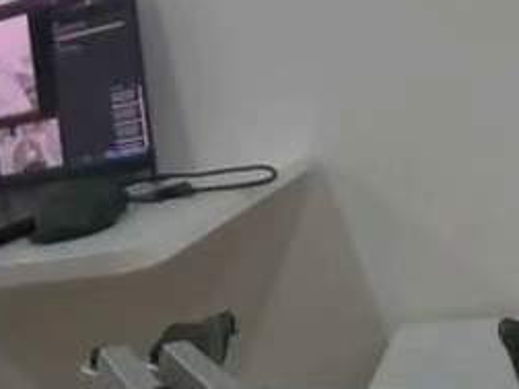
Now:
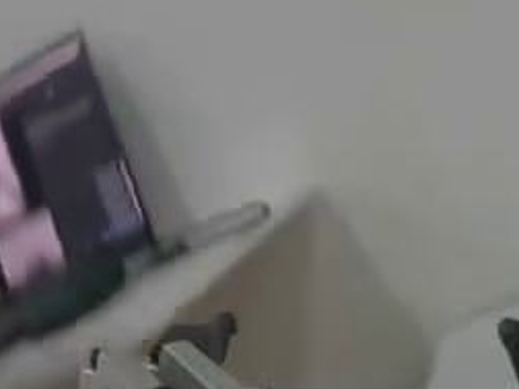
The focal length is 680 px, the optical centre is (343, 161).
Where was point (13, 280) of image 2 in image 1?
[7, 173]
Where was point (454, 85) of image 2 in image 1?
[472, 99]
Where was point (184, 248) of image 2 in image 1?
[187, 190]
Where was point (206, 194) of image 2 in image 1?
[216, 139]
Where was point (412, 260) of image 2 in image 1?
[392, 250]
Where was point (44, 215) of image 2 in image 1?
[52, 121]
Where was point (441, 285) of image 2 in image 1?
[412, 279]
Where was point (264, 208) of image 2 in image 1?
[270, 173]
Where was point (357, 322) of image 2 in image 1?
[325, 294]
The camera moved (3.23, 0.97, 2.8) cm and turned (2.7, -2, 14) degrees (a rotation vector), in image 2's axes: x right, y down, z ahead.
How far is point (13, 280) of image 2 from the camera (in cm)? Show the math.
In image 1: (7, 173)
Lens distortion: small
With the camera's turn undone = (7, 173) rotated by (-2.7, 2, -14) degrees = (51, 282)
Shift in x = 51 - 13 = 38 px
Pixels from centre = 51 - 343 = -292 px
Depth = (focal length * move right - pixels from centre * move ahead) / shift = (680 * 3.23 - (-292) * 2.8) / 38 = (2196.4 - (-817.6)) / 38 = 3014 / 38 = 79.3 cm
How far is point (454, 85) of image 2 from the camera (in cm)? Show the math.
In image 1: (472, 99)
Lens distortion: small
With the camera's turn undone = (472, 99) rotated by (-2.7, 2, -14) degrees = (481, 98)
Shift in x = 481 - 454 = 27 px
Pixels from centre = 481 - 343 = 138 px
Depth = (focal length * move right - pixels from centre * move ahead) / shift = (680 * 3.23 - 138 * 2.8) / 27 = (2196.4 - 386.4) / 27 = 1810 / 27 = 67.0 cm
